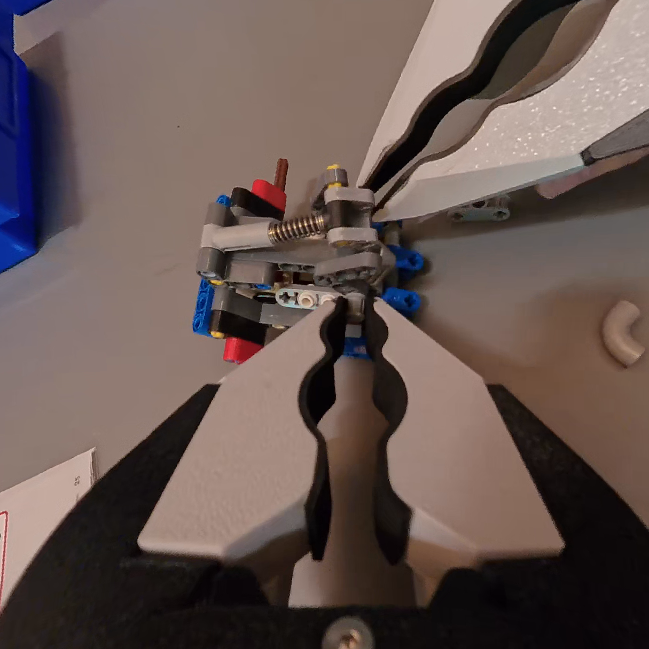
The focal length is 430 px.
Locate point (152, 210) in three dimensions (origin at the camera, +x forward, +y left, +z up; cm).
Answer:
(23.8, 8.9, 5.9)

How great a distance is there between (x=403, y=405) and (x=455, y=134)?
14.7 cm

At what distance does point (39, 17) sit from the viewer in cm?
44.8

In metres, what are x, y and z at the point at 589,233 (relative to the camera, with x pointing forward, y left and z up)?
(0.153, -0.098, 0.033)

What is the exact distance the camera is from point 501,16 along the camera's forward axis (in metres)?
0.110

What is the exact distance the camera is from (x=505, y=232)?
0.540ft

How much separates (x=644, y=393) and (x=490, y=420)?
0.258ft

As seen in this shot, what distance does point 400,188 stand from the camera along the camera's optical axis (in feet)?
0.442

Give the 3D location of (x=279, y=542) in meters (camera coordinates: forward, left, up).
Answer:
(0.067, 0.007, -0.035)

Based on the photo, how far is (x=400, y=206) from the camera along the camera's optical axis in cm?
13.9

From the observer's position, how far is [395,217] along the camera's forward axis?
14.3cm

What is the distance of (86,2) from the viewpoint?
428 mm

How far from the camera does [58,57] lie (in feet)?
1.112

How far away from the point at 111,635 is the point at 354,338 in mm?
107

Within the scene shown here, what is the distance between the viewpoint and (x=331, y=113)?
222 mm
